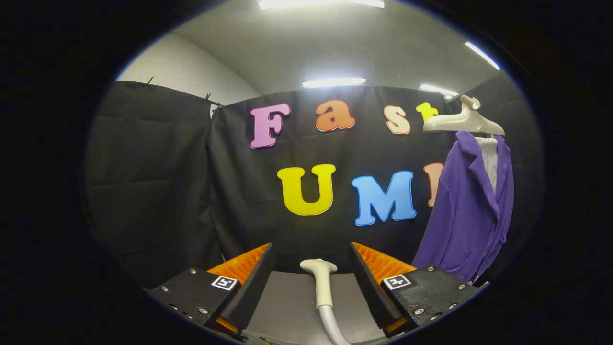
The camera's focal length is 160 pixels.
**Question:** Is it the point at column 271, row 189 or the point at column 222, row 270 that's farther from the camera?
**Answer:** point at column 271, row 189

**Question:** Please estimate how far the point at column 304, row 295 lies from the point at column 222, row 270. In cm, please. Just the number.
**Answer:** 32.9

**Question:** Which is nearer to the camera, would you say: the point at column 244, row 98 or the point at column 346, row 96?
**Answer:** point at column 346, row 96

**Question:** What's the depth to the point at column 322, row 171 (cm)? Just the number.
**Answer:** 84.7

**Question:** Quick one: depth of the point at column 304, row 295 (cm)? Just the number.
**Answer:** 28.5

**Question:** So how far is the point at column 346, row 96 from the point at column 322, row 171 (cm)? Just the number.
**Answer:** 62.0

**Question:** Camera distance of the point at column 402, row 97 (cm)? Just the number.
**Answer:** 85.5

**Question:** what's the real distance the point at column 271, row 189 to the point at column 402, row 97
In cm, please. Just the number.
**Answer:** 115.5

